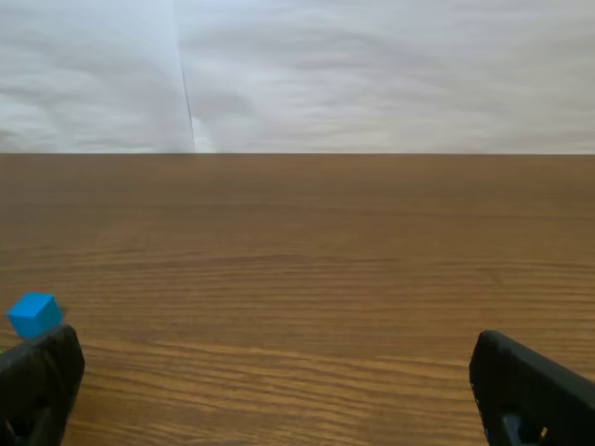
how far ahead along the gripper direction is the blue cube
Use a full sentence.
For the fingertips to be even with the blue cube, the arm must advance 7.1 in.

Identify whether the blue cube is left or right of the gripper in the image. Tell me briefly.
The blue cube lies to the gripper's left.

